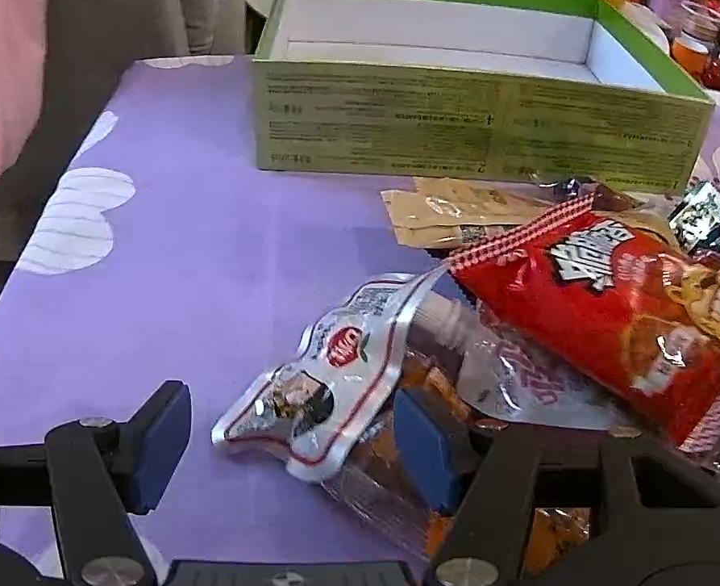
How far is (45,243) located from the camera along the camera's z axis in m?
0.284

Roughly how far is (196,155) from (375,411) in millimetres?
223

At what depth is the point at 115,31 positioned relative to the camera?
493 millimetres

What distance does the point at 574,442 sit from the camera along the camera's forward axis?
0.097 meters

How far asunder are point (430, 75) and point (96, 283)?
7.74 inches

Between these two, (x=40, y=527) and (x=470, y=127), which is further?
(x=470, y=127)

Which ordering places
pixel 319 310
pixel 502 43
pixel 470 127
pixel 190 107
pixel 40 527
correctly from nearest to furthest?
1. pixel 40 527
2. pixel 319 310
3. pixel 470 127
4. pixel 190 107
5. pixel 502 43

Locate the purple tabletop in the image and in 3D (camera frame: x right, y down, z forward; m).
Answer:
(208, 215), at (-0.080, -0.040, 0.310)

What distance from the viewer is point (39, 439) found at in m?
0.205

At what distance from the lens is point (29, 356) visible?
23.3 centimetres

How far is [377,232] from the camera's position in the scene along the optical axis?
308 millimetres

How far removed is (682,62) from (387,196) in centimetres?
88.9

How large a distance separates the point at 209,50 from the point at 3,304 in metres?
0.573

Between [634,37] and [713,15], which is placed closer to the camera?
[634,37]

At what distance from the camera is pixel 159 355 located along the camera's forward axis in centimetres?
24.2

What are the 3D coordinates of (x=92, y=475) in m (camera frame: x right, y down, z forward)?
(-0.038, 0.027, 0.079)

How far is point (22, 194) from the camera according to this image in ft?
2.418

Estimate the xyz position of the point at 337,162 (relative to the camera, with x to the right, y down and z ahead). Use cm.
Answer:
(-1.2, -7.3, 33.7)
